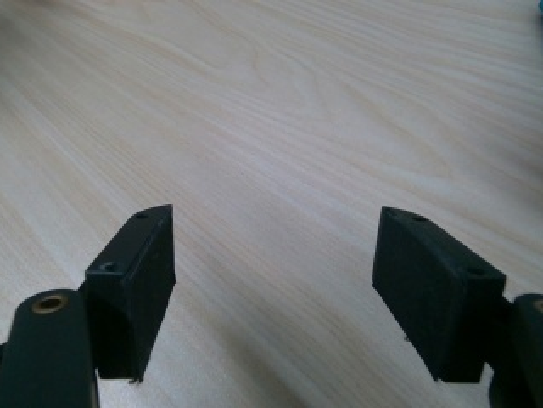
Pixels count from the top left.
Measured from the camera, the point at (530, 158) is 154 mm away.
The point at (229, 130) lies at roughly 172 mm from the camera.
Between the point at (287, 77) and the point at (331, 313), the one more in the foreground is the point at (331, 313).
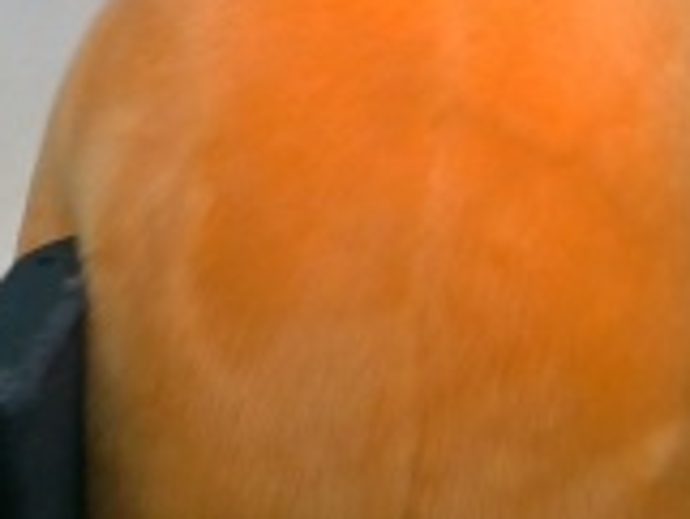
Measured from the camera, the point at (490, 70) is 78 mm away.
The toy near (426, 315) lies at roughly 71 mm from the camera.
Between the point at (57, 70) and the point at (405, 152), the one more in the foreground is the point at (405, 152).
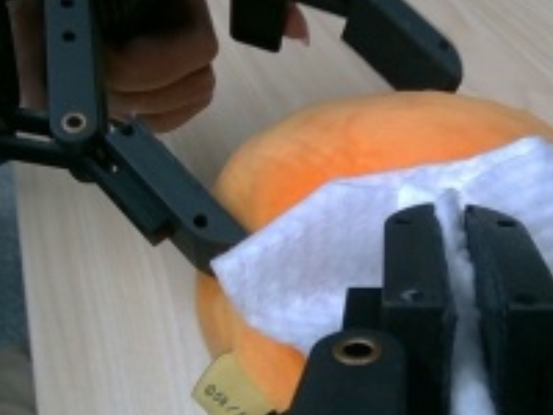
Measured from the camera, the point at (490, 186) is 120 mm away.
The white wipe near (341, 253) lies at roughly 116 mm from the camera.
Between the point at (277, 264) and the point at (369, 394), the one more in the foreground is the point at (369, 394).
